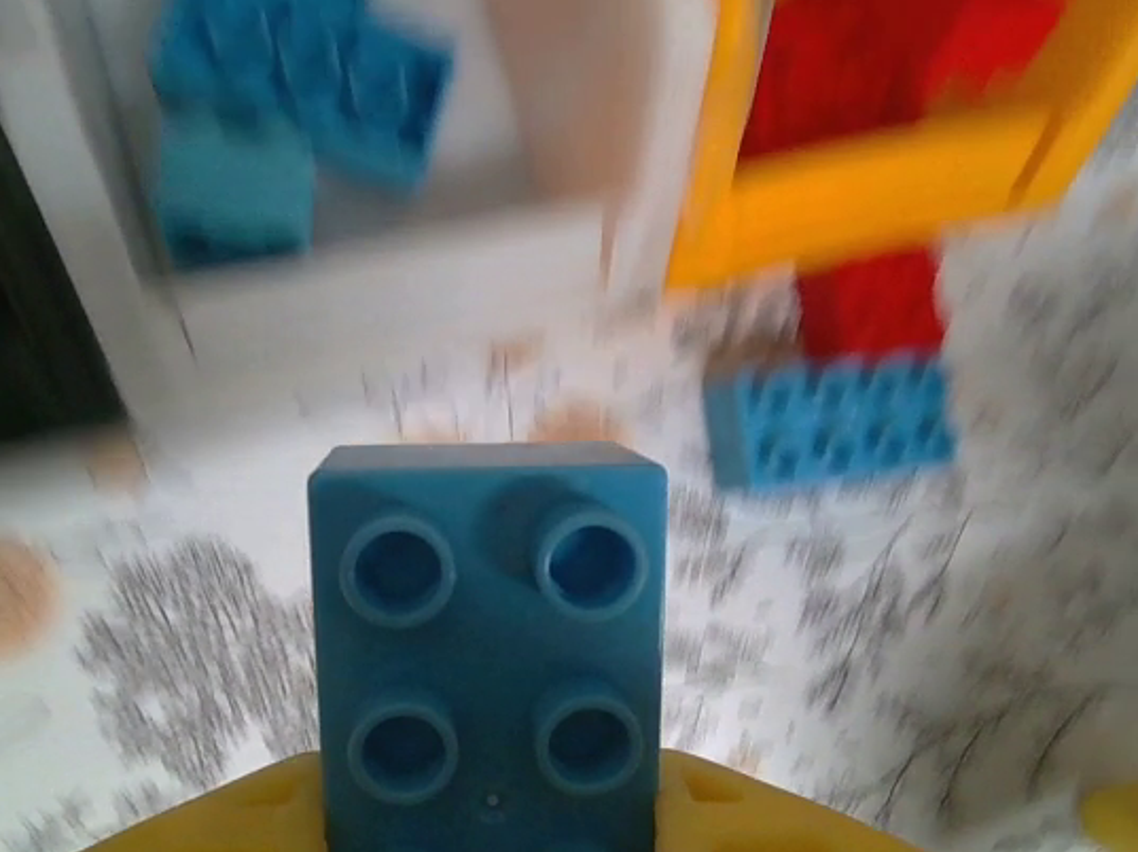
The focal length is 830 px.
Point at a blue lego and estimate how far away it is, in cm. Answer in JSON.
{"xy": [488, 577], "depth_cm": 7.3}
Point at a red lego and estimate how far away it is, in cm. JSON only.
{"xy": [874, 306], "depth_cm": 22.0}
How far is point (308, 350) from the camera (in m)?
0.170
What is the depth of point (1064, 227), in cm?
25.8
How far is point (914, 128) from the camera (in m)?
0.202
